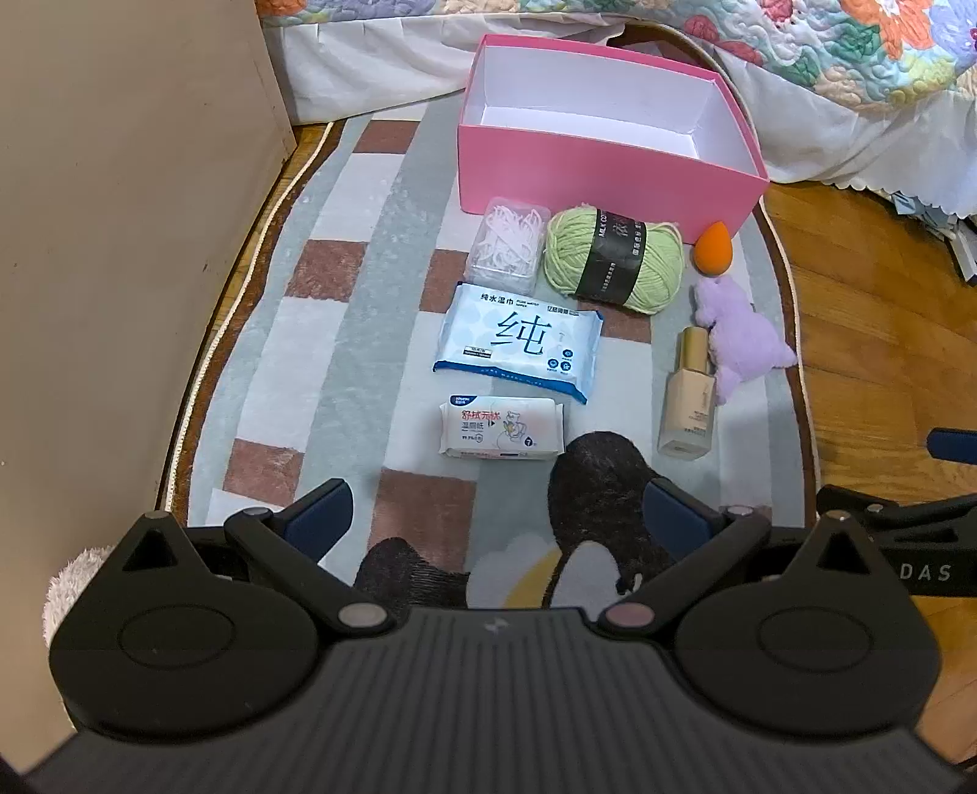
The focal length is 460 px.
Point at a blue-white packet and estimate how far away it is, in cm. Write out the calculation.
Position in the image: (500, 335)
Endpoints: (442, 324), (594, 358)
Size in pixels = √((594 − 442)² + (358 − 324)²) = 156 px
Actual size ≈ 12.3 cm
Distance from the camera = focal length × actual size ÷ size in pixels = 460 × 12.3 ÷ 156 = 36.3 cm
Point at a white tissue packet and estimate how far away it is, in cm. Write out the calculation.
Position in the image: (476, 426)
Endpoints: (442, 426), (563, 428)
Size in pixels = √((563 − 442)² + (428 − 426)²) = 121 px
Actual size ≈ 8.7 cm
Distance from the camera = focal length × actual size ÷ size in pixels = 460 × 8.7 ÷ 121 = 33.1 cm
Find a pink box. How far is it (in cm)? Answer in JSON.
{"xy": [649, 138], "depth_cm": 48.4}
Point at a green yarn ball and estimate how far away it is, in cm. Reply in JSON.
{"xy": [571, 227], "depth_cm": 34.1}
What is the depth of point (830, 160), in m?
0.42
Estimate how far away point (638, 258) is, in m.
0.33
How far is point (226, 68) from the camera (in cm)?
28.9
